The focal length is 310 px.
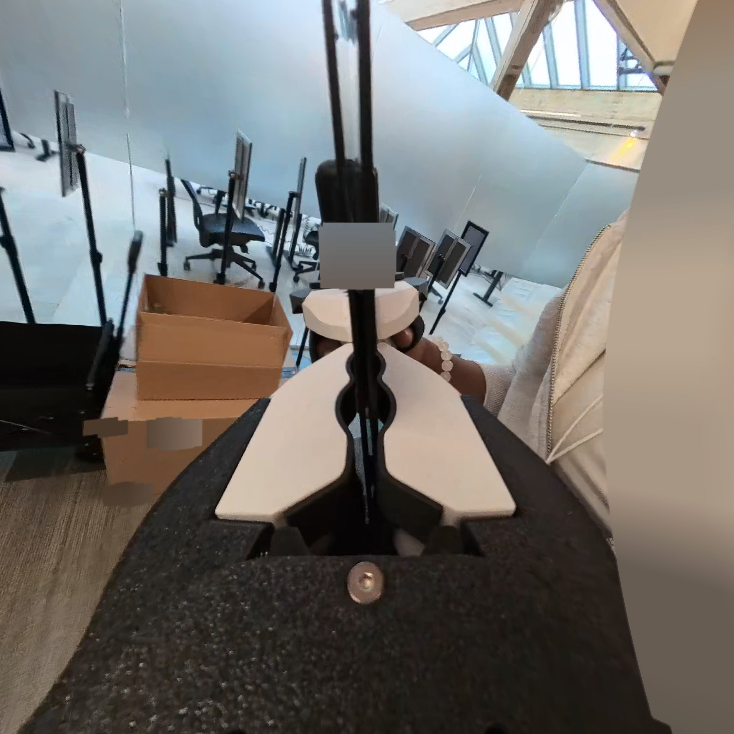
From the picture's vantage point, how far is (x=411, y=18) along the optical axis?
3.96 m

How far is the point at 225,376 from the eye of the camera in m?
1.10

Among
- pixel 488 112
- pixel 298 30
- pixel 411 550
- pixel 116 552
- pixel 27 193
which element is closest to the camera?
pixel 411 550

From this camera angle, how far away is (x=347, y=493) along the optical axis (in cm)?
7.1

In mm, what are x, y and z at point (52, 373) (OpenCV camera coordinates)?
(-1231, 27, 1212)

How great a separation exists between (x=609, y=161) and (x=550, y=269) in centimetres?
338.3

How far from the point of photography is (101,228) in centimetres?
277.3

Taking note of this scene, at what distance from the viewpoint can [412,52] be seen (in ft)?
4.99

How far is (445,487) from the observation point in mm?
69

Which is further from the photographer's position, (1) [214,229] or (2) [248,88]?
(1) [214,229]

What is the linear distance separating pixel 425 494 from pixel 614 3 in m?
2.87

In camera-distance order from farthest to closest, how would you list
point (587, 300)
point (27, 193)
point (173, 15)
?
1. point (27, 193)
2. point (173, 15)
3. point (587, 300)

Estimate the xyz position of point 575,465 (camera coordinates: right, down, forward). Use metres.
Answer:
(0.188, 0.090, 0.279)

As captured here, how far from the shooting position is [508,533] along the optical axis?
2.35 inches

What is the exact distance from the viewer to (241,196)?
1330mm

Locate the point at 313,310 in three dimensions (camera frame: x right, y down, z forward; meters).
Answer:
(-0.026, -0.027, 0.149)

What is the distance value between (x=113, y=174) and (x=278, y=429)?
226.13 inches

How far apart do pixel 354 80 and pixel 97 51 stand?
1.81 m

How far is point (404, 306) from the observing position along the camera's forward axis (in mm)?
153

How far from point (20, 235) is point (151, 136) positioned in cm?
186.8

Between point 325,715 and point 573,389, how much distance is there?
1.056 feet

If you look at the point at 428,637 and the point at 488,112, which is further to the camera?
the point at 488,112

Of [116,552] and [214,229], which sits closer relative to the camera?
[116,552]
